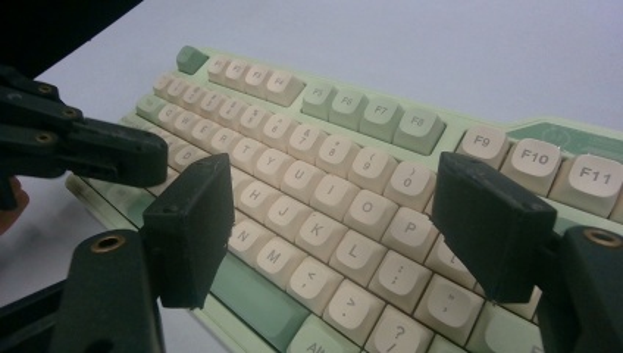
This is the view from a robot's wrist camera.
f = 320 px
How far into the scene is pixel (x=606, y=259), counting from the camera? [cm] A rough figure will do. Number only. Answer: 6
Check whether the distance from the camera to pixel (x=287, y=168) is below 39 cm. (Y/N) Answer: Y.
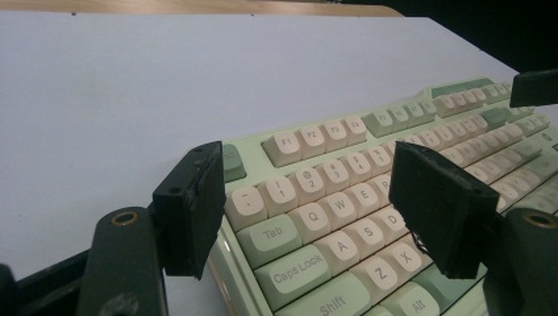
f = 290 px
How far into the scene is pixel (x=128, y=173), counting from the camera? [cm] A rough figure will do. Number only. Answer: 17
Check whether the distance from the camera to pixel (x=483, y=79) is below 70 cm. (Y/N) Answer: Y.
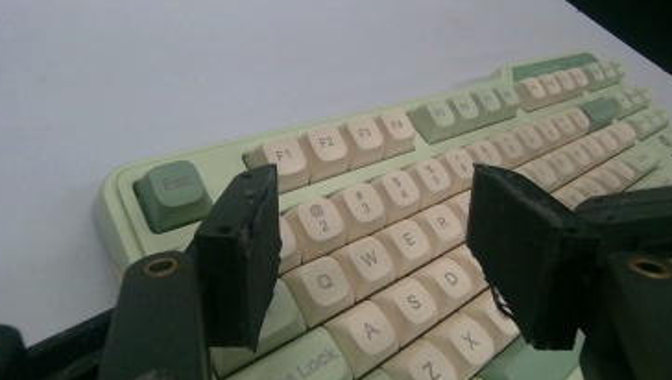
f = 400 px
How far into the scene is pixel (x=204, y=76), counting from the camera? [cm] A rough figure will do. Number only. Answer: 21
Check whether the distance from the camera to pixel (x=67, y=19) is below 46 cm. (Y/N) Answer: Y.
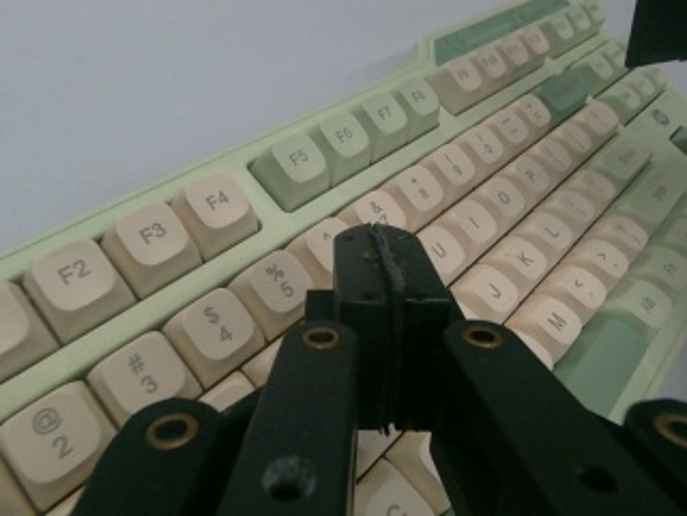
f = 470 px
How far into the scene is pixel (x=408, y=284), counting from the camera? [cm] A rough figure will do. Number only. Answer: 8
Check whether the distance from the camera to pixel (x=74, y=211) is below 20 cm. (Y/N) Answer: Y.
